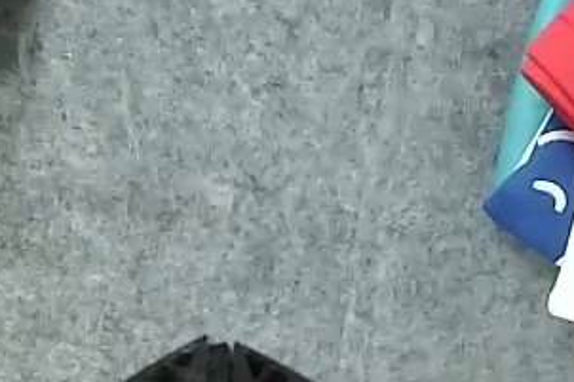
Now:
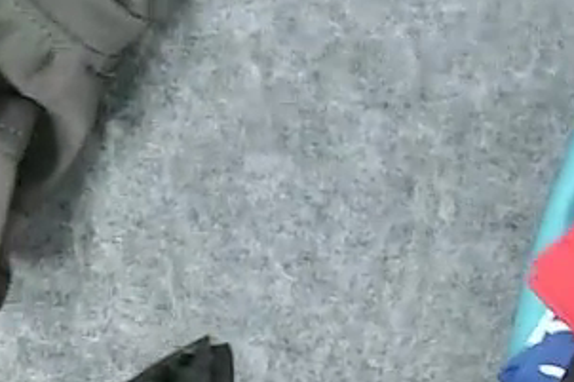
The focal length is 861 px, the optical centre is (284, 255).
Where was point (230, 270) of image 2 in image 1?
[193, 95]
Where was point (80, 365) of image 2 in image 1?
[22, 203]
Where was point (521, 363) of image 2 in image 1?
[510, 187]
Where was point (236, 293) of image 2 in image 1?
[199, 122]
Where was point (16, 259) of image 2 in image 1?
out of view
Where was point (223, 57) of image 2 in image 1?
out of view
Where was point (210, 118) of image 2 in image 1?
out of view
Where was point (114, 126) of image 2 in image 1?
out of view
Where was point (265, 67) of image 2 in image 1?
out of view
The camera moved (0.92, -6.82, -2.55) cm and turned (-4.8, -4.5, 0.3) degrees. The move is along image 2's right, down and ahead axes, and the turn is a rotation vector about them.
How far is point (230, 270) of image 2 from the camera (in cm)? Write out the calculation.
Match in image 1: (193, 95)
Lens distortion: small
Without the rotation = (193, 95) rotated by (4.8, 4.5, -0.3) degrees = (259, 20)
Parallax in y = 20 − 270 = -250 px
Pixels from centre = 20 − 255 = -235 px
Depth = (focal length × move down − pixels from centre × move ahead) / parallax = (861 × (-6.82) − (-235) × (-2.55)) / (-250) = (-5872.02 − 599.25) / (-250) = -6471.27 / (-250) = 25.9 cm
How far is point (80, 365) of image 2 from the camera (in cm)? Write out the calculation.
Match in image 1: (22, 203)
Lens distortion: small
Without the rotation = (22, 203) rotated by (4.8, 4.5, -0.3) degrees = (92, 133)
Parallax in y = 133 − 365 = -232 px
Pixels from centre = 133 − 255 = -122 px
Depth = (focal length × move down − pixels from centre × move ahead) / parallax = (861 × (-6.82) − (-122) × (-2.55)) / (-232) = (-5872.02 − 311.1) / (-232) = -6183.12 / (-232) = 26.7 cm
